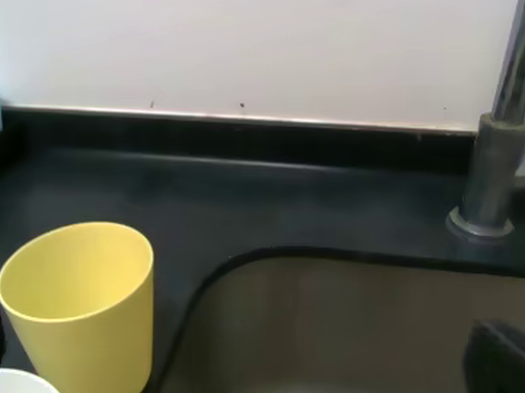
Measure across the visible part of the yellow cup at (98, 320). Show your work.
Real size ≈ 6.7 cm
Opposite edges: (10, 320), (151, 320)
Apparent size = 151 - 10 = 141 px
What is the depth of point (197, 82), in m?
0.489
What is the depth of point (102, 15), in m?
0.476
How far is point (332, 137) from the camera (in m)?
0.473
